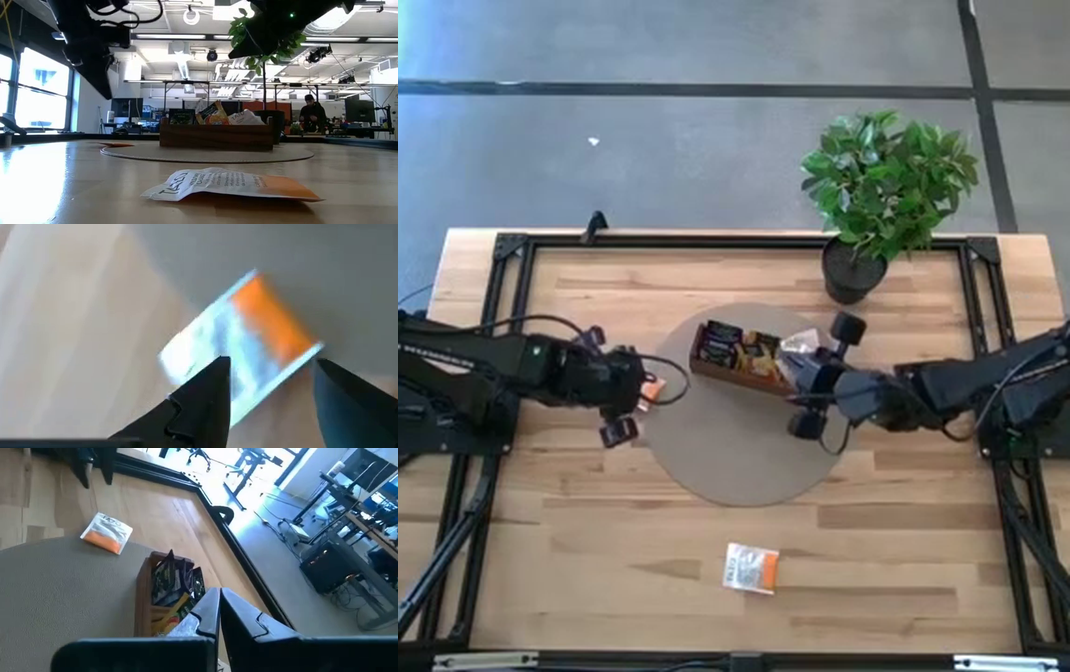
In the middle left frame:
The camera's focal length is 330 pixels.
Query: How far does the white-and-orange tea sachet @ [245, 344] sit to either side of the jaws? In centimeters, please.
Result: left: 1.2 centimeters
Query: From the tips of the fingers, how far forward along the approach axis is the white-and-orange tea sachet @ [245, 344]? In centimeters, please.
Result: 8.9 centimeters
